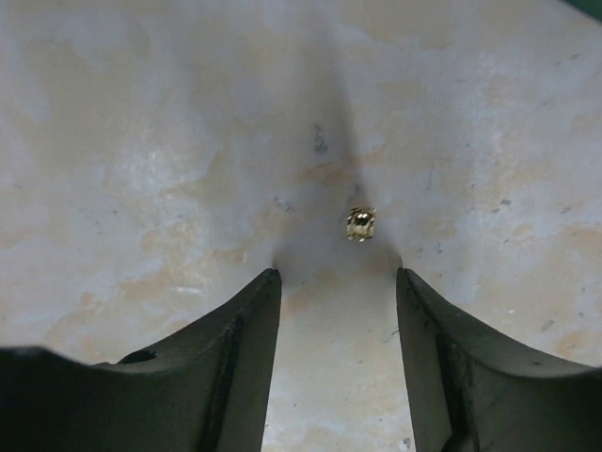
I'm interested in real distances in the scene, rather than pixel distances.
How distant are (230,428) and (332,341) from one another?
0.088 metres

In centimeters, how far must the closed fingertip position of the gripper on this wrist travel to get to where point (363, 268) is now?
1.0

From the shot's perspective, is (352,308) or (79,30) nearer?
(79,30)

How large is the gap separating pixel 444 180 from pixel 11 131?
144 millimetres

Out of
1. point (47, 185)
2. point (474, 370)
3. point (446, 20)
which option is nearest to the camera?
point (474, 370)

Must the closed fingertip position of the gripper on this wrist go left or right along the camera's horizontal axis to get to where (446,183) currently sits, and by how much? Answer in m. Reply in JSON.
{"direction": "right", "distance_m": 0.036}

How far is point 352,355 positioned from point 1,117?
15.0 cm

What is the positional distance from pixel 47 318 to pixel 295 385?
4.08 inches

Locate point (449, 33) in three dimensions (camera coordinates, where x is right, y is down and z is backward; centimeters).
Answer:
(4.4, -5.7, -11.7)

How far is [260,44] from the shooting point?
0.123 meters

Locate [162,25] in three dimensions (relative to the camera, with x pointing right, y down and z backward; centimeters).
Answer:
(-4.1, -5.9, -12.4)

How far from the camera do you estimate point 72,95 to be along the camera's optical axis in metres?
0.134

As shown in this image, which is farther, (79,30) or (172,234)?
(172,234)

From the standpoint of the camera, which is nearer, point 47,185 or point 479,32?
point 479,32

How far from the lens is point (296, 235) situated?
0.147 meters

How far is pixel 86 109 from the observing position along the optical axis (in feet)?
0.445

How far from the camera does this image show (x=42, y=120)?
13.8cm

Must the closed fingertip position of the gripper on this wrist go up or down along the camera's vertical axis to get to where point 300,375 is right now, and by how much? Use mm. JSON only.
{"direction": "down", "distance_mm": 44}

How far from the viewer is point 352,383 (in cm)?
17.2

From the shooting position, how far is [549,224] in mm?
137

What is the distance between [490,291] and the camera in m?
0.149

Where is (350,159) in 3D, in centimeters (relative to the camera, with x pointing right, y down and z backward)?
(1.7, -2.2, -13.4)

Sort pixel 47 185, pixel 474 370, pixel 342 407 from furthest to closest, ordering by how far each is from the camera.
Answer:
pixel 342 407 → pixel 47 185 → pixel 474 370

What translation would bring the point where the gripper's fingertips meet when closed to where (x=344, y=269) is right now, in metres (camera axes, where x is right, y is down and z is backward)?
(0.003, -0.003, -0.002)

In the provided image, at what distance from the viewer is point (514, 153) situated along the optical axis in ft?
0.421

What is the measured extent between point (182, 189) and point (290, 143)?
0.135ft

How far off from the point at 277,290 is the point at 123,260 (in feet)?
0.203
